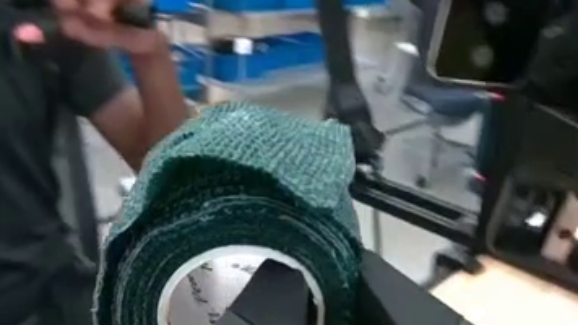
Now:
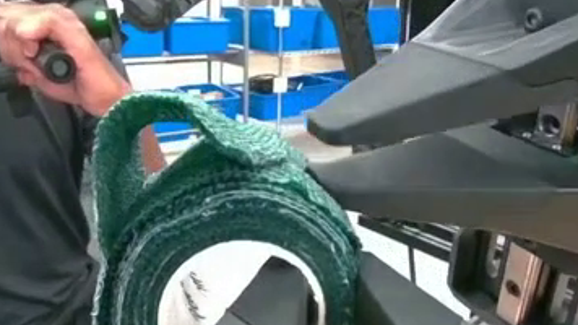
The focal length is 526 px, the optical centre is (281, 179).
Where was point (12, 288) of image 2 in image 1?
out of view
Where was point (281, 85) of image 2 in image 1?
[245, 46]
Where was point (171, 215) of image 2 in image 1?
moved
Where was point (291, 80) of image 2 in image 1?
[255, 41]
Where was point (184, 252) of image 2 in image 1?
moved
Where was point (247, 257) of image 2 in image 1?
moved
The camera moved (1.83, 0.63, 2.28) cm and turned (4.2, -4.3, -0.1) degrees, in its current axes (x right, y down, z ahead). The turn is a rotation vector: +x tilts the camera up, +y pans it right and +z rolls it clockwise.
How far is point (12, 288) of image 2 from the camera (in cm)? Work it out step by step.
Same point in image 1: out of view, so can't triangulate
Estimated depth ≈ 69.5 cm
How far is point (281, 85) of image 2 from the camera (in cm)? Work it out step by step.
Same point in image 1: (245, 46)
Lens distortion: small
Without the rotation = (245, 46) rotated by (-4.2, 4.3, 0.1) degrees = (285, 87)
Disparity in x = 285 - 281 = 4 px, too small to triangulate
Estimated depth ≈ 360.5 cm
